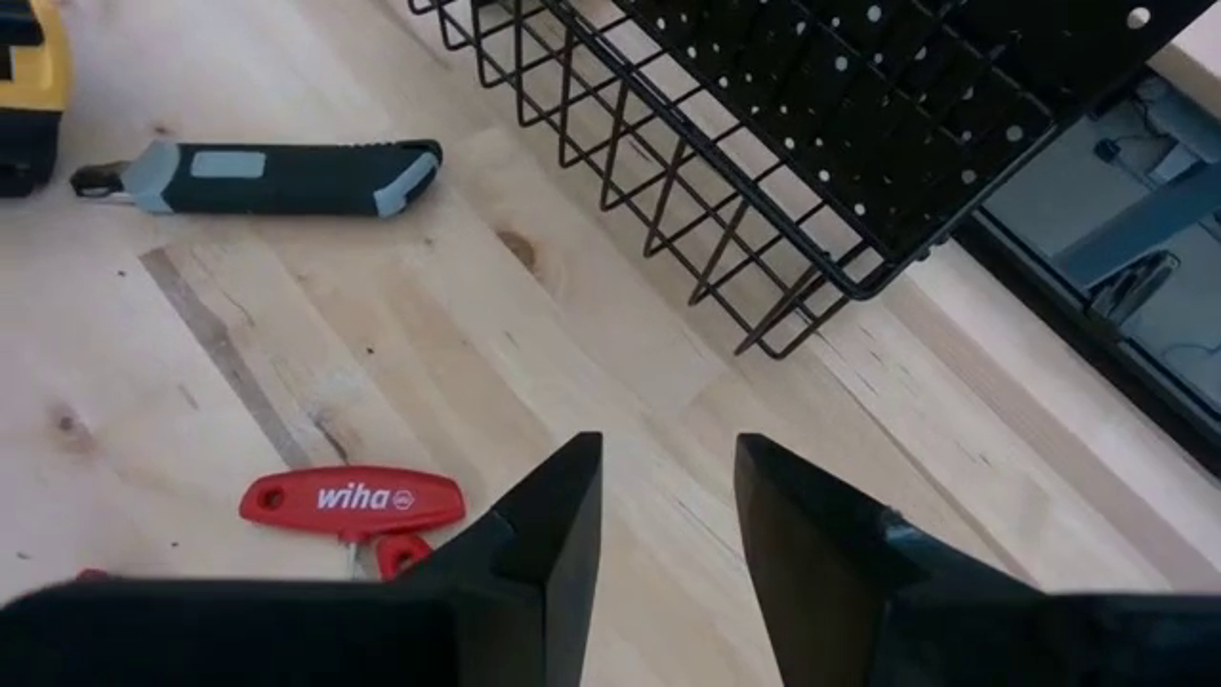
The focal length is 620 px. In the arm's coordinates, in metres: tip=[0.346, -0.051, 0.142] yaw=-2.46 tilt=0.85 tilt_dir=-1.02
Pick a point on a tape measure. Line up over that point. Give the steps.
Tape measure: pixel (35, 60)
Where the gripper would land: (584, 572)
Error right in the image ≈ -0.218 m
Error up in the image ≈ 0.168 m
Image right, in the arm's axes = (cos(yaw), sin(yaw)) = (cos(-2.46), sin(-2.46)) = (-0.777, -0.630)
Image up, in the arm's axes = (-sin(yaw), cos(yaw)) = (0.630, -0.777)
Move = error right × image right + error up × image up = -0.218 × (-0.777, -0.630) + 0.168 × (0.630, -0.777) = (0.275, 0.007) m
Goal = tip + move = (0.346, -0.051) + (0.275, 0.007) = (0.621, -0.044) m
Length of the move = √(0.275² + 0.007²) = 0.275 m
Lined up already (within 0.02 m)? 0.275 ≥ 0.02, so no
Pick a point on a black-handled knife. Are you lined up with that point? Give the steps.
Black-handled knife: pixel (187, 178)
Where the gripper would land: (584, 572)
Error right in the image ≈ -0.175 m
Error up in the image ≈ 0.149 m
Image right, in the arm's axes = (cos(yaw), sin(yaw)) = (cos(-2.46), sin(-2.46)) = (-0.777, -0.630)
Image up, in the arm's axes = (-sin(yaw), cos(yaw)) = (0.630, -0.777)
Move = error right × image right + error up × image up = -0.175 × (-0.777, -0.630) + 0.149 × (0.630, -0.777) = (0.230, -0.006) m
Goal = tip + move = (0.346, -0.051) + (0.230, -0.006) = (0.576, -0.057) m
Length of the move = √(0.230² + (-0.006)²) = 0.230 m
Lined up (within 0.02 m)? 0.230 ≥ 0.02, so no
